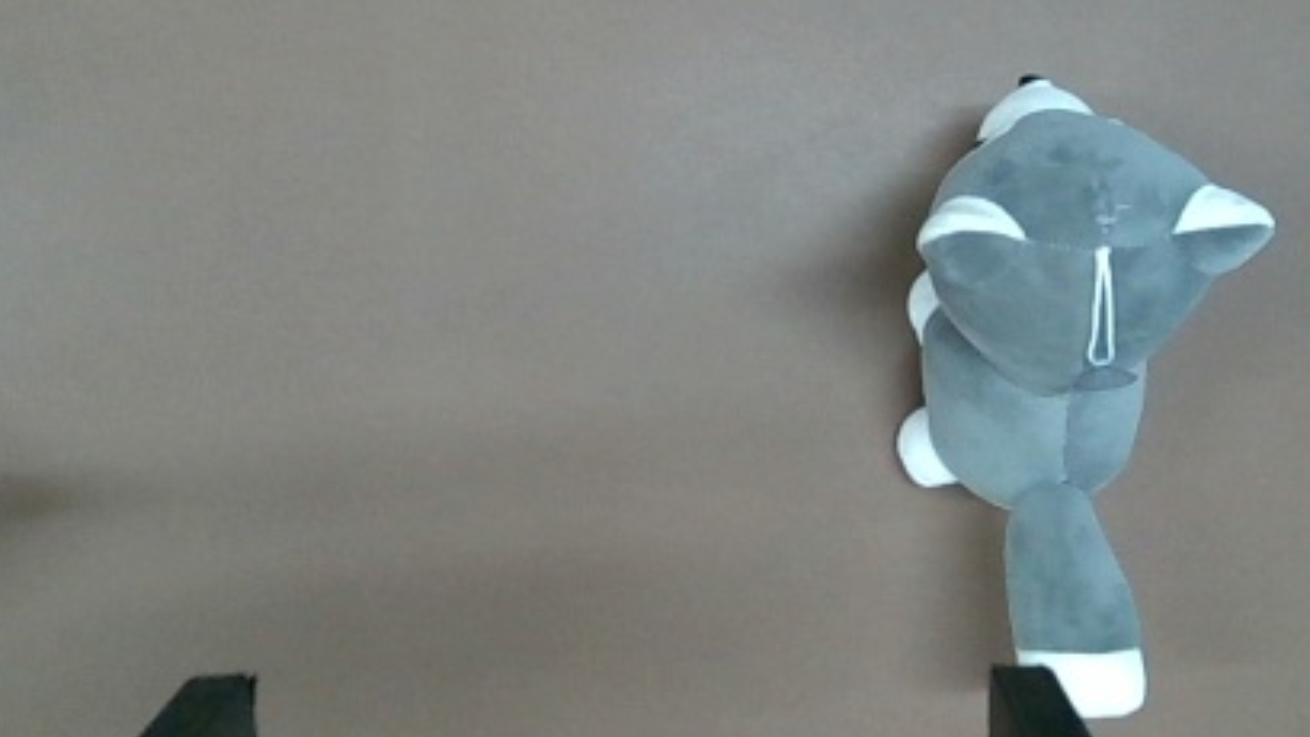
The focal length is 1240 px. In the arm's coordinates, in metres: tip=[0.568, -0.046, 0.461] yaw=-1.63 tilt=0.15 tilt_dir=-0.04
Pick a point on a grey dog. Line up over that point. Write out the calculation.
Grey dog: at (1077, 360)
Where the gripper would land: (680, 382)
Gap right in the picture: about 0.163 m
Gap up in the picture: about 0.018 m
Picture right, in the arm's axes = (cos(yaw), sin(yaw)) = (cos(-1.63), sin(-1.63)) = (-0.059, -0.998)
Picture up, in the arm's axes = (-sin(yaw), cos(yaw)) = (0.998, -0.059)
Move = gap right * picture right + gap up * picture up = 0.163 * (-0.059, -0.998) + 0.018 * (0.998, -0.059) = (0.008, -0.164) m
Target = tip + move = (0.568, -0.046) + (0.008, -0.164) = (0.576, -0.210) m
Distance to move = sqrt(0.008^2 + (-0.164)^2) = 0.164 m
Lined up before moving (within 0.02 m)? 0.164 >= 0.02, so no
